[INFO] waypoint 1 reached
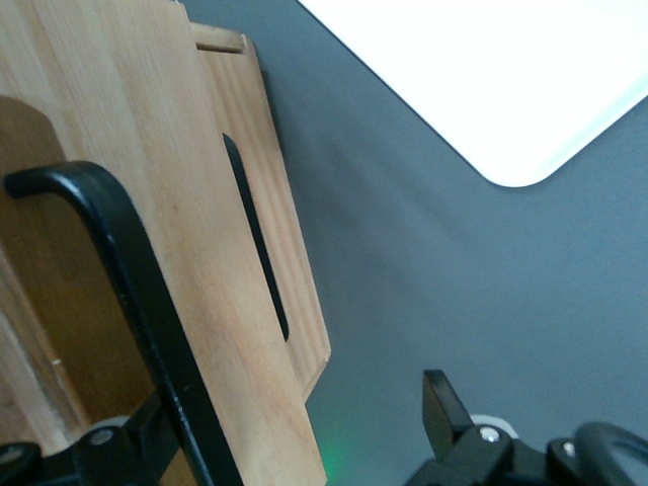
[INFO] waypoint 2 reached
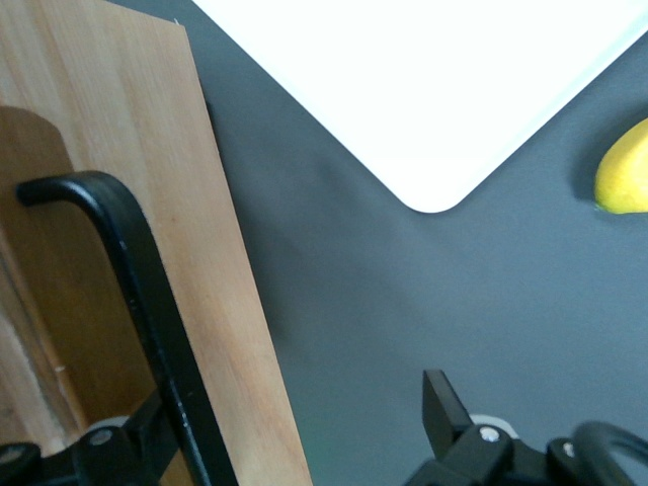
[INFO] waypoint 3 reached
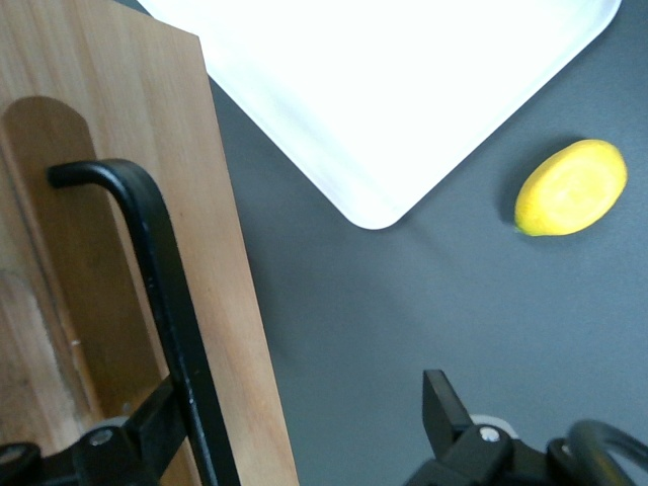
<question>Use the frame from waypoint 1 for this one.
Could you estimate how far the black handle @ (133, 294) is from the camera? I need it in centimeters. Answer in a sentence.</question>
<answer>The depth is 10.2 cm.</answer>
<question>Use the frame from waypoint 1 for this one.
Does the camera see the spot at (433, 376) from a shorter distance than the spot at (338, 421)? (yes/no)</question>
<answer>Yes.</answer>
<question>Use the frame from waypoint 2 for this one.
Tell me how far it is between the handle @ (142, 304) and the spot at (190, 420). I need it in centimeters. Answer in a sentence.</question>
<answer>They're about 3.9 cm apart.</answer>
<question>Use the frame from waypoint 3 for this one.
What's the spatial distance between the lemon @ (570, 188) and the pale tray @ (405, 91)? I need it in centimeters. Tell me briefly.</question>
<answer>15.1 cm</answer>
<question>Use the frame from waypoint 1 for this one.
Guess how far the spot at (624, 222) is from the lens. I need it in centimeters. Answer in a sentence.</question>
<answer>Its depth is about 30.0 cm.</answer>
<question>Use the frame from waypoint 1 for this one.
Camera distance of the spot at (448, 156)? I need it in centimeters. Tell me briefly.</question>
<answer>Somewhere near 33.0 cm.</answer>
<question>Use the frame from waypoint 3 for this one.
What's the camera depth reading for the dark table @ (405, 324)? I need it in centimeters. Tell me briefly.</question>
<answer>About 39.6 cm.</answer>
